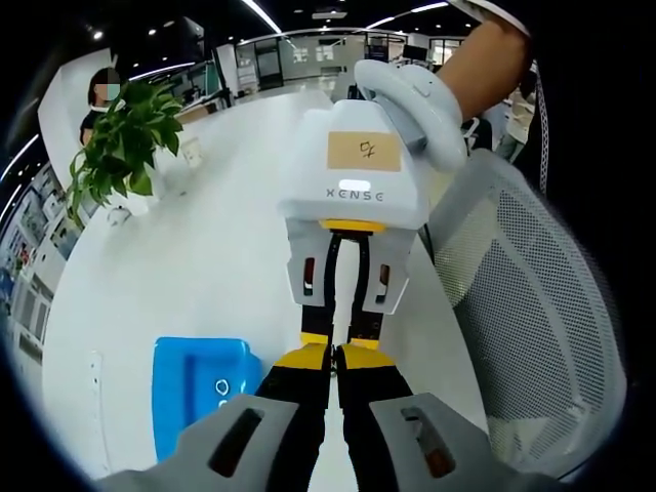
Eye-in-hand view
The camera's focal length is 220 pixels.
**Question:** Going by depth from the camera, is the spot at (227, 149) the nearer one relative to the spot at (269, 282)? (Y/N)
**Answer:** N

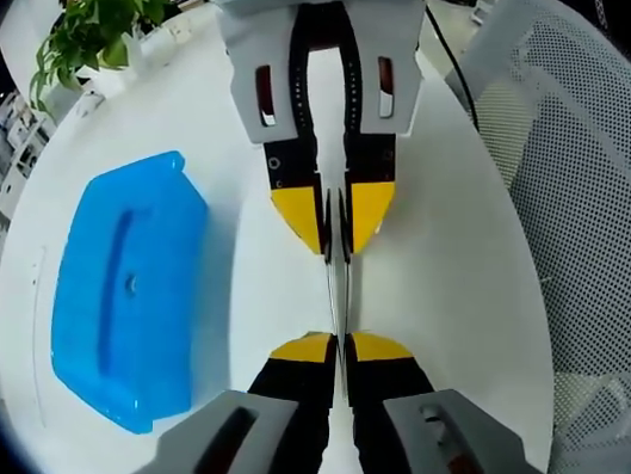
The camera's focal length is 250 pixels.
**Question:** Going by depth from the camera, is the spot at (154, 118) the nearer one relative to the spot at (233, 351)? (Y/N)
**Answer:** N

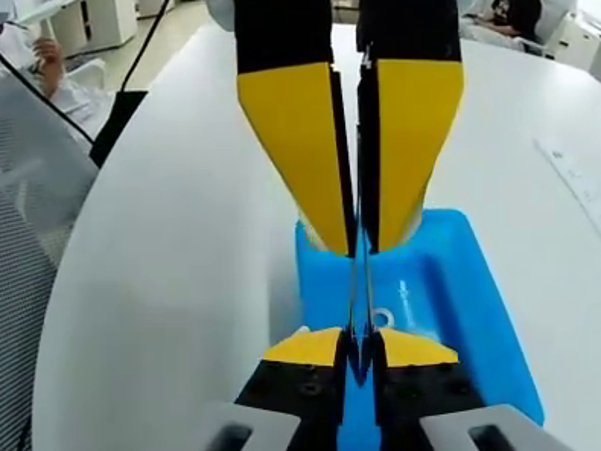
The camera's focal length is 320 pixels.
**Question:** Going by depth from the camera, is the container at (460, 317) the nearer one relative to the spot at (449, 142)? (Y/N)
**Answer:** Y

